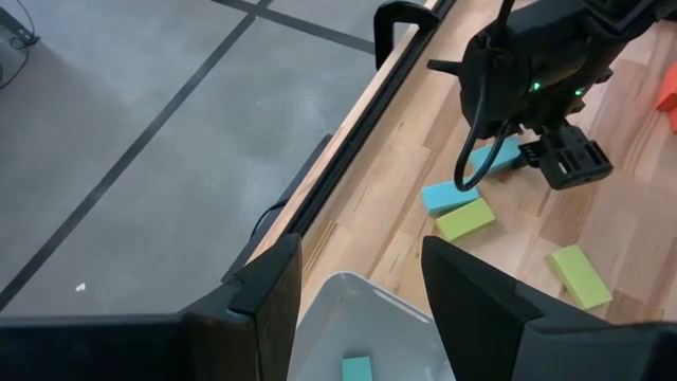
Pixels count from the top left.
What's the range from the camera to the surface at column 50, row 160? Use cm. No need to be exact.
About 174 centimetres.

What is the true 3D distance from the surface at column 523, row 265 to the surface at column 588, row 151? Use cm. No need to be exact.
About 13 centimetres.

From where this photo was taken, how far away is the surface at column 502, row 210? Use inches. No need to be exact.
About 16 inches.

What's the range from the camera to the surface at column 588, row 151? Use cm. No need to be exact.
About 32 centimetres.

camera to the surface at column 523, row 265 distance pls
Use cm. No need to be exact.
About 37 centimetres.

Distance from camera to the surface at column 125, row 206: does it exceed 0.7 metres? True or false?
True.

